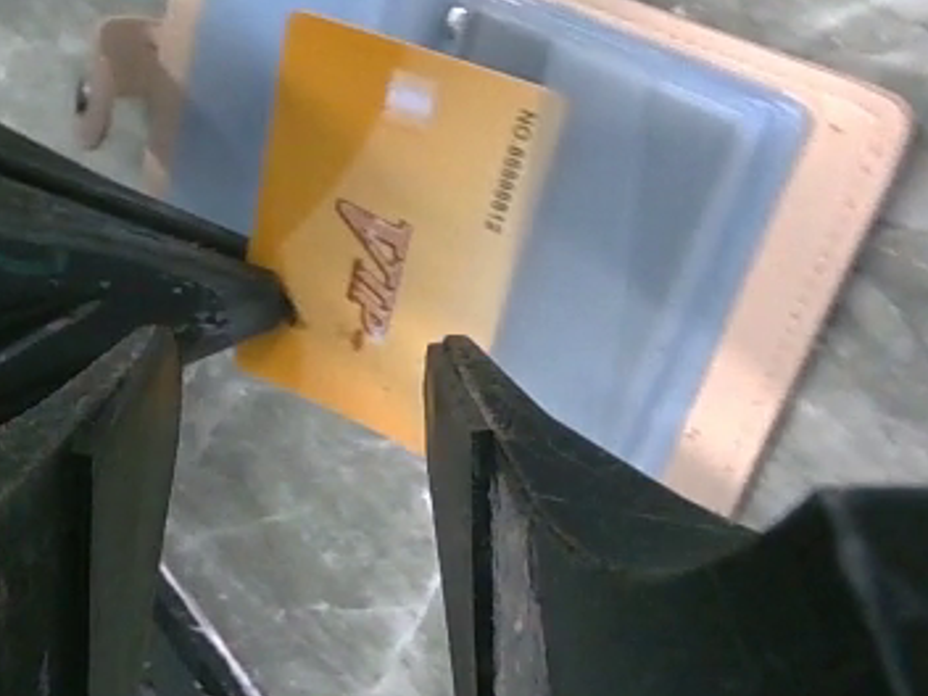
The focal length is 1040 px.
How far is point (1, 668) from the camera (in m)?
0.069
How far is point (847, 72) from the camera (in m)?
0.163
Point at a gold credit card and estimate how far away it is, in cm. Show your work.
Pixel: (407, 156)
Opposite edges: (259, 199), (511, 278)
Size in the image = √((511 - 259)² + (278 - 199)²) = 264 px
Physical size ≈ 5.3 cm
Depth = focal length × physical size / size in the image = 1040 × 5.3 / 264 = 20.9 cm
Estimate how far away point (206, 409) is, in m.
0.273
